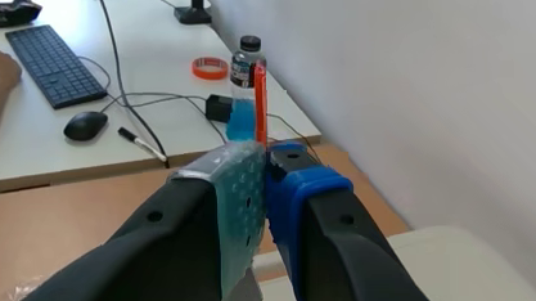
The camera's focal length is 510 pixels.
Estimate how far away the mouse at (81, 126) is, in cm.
95.3
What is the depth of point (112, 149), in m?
0.969
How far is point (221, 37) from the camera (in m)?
1.567
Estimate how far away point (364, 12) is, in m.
0.968
